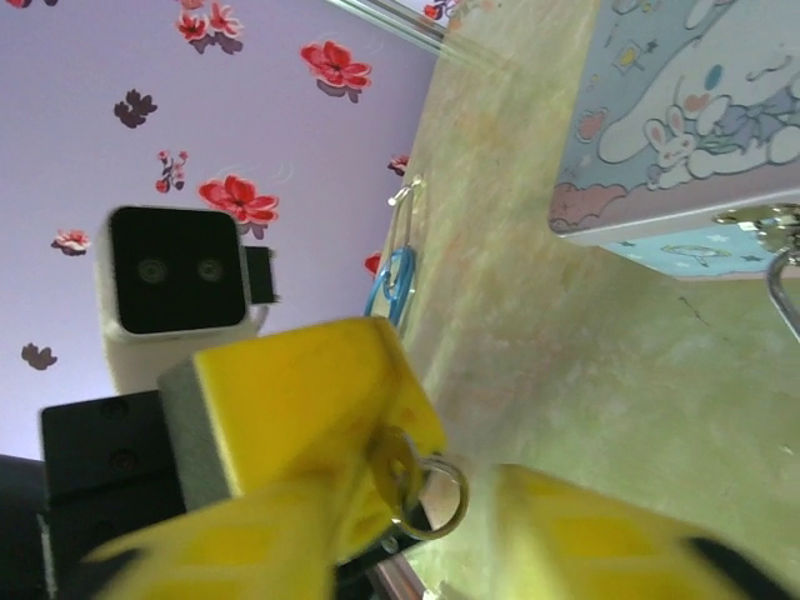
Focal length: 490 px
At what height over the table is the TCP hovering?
6.0 inches
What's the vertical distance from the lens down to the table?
7.6 inches
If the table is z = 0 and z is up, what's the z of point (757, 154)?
2.9 inches
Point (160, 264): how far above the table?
8.5 inches
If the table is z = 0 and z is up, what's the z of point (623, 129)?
2.9 inches
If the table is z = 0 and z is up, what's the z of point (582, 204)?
2.9 inches
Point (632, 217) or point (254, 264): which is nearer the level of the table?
point (632, 217)
